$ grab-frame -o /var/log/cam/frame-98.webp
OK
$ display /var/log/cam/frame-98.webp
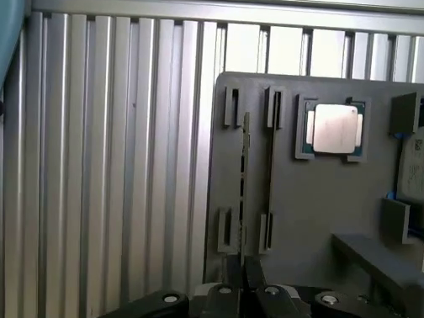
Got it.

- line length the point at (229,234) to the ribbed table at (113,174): 12.2 centimeters
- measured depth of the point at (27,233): 30.9 centimeters
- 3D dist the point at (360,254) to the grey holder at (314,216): 6.2 centimeters
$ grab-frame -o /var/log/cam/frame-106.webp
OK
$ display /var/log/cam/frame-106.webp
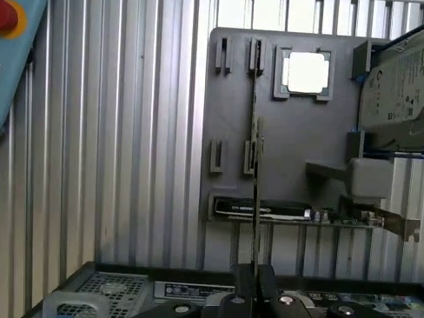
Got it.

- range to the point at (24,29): 34.6 centimeters
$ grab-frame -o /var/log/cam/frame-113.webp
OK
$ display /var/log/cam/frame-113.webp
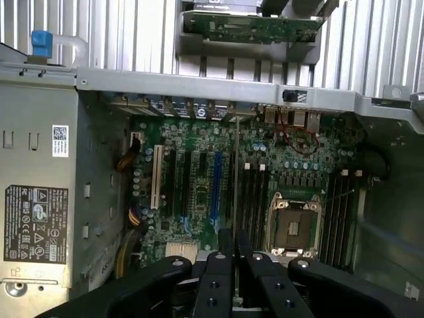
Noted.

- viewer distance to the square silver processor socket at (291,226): 37.2 centimeters
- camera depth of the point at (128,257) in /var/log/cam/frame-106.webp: 39.4 centimeters
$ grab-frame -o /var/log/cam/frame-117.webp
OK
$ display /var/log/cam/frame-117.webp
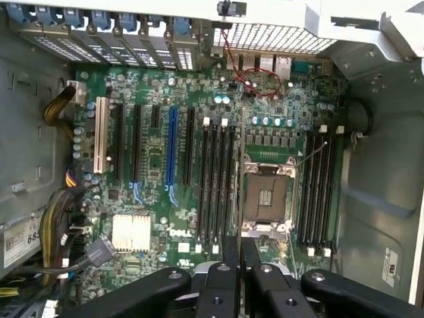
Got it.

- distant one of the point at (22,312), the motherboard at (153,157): the motherboard at (153,157)
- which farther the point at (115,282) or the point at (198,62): the point at (115,282)
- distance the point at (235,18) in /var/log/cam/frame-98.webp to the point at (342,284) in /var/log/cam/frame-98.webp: 26.7 centimeters
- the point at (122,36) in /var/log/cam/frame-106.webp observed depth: 39.4 centimeters
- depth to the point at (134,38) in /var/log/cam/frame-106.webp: 39.1 centimeters
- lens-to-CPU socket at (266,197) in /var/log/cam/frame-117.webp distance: 36.4 centimeters
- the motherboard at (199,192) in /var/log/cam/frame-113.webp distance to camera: 36.6 centimeters
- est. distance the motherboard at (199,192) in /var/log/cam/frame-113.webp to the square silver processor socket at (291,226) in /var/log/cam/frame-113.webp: 14.1 centimeters
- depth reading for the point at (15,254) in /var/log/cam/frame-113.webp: 21.4 centimeters
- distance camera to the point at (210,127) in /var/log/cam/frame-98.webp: 30.8 centimeters
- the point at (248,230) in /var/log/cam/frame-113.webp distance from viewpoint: 36.9 centimeters
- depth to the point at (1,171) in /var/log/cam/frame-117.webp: 23.9 centimeters
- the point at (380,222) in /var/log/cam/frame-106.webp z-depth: 30.9 centimeters
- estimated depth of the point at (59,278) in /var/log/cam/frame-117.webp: 31.9 centimeters
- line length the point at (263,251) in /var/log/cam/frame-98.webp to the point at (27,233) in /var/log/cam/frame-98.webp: 22.1 centimeters
